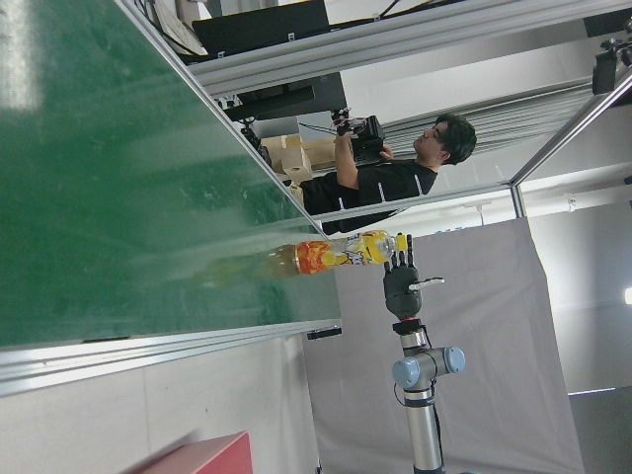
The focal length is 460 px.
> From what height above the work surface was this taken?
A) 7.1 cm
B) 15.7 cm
B)
